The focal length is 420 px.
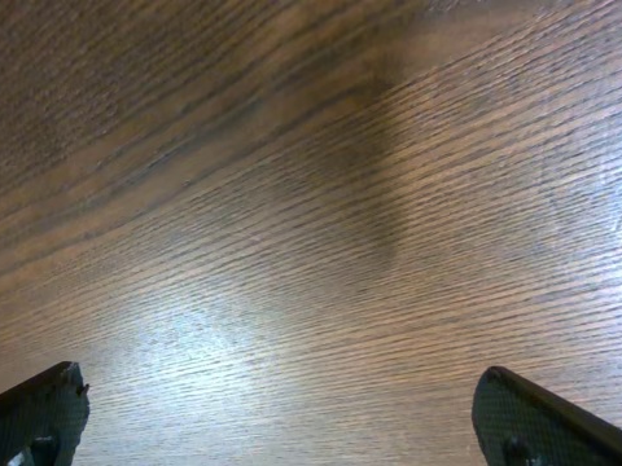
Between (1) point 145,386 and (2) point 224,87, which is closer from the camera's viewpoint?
(2) point 224,87

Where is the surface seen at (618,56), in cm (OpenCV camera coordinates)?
(6.6, -3.8, 9.4)

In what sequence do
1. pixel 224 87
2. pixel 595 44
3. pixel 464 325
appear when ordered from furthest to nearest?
pixel 464 325 → pixel 224 87 → pixel 595 44

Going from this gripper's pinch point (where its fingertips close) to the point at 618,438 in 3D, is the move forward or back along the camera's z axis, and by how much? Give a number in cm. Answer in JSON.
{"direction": "back", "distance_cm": 2.9}

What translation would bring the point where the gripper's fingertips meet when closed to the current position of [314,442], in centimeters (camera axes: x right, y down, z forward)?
(0.8, 5.6, 8.8)

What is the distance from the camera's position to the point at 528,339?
133mm

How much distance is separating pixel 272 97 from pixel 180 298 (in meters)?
0.086

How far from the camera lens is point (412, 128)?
0.110 m

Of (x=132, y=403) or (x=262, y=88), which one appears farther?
(x=132, y=403)

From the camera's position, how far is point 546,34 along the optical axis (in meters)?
0.095

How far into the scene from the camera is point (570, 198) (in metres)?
0.110

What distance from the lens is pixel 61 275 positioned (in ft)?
0.552

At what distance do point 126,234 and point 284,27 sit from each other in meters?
0.092

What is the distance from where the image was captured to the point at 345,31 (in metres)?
0.103

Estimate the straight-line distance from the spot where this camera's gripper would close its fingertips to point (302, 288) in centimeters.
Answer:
5.1

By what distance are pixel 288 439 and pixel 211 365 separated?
49mm

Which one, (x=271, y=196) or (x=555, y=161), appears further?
(x=271, y=196)

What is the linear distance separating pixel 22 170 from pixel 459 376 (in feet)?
0.563

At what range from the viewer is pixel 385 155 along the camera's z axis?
0.378 ft

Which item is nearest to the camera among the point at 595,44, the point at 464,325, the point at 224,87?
the point at 595,44

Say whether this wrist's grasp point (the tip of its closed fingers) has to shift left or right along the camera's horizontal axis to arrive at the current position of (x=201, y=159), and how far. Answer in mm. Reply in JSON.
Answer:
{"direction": "left", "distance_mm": 27}

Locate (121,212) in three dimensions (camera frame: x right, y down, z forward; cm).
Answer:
(-6.8, -0.7, 14.5)

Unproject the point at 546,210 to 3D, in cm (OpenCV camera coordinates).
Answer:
(6.1, -0.6, 11.3)

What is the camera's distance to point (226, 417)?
7.43 inches

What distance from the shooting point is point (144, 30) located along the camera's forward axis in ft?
0.369

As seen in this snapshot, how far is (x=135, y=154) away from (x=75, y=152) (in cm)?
2.4

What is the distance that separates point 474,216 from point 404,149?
0.089 ft
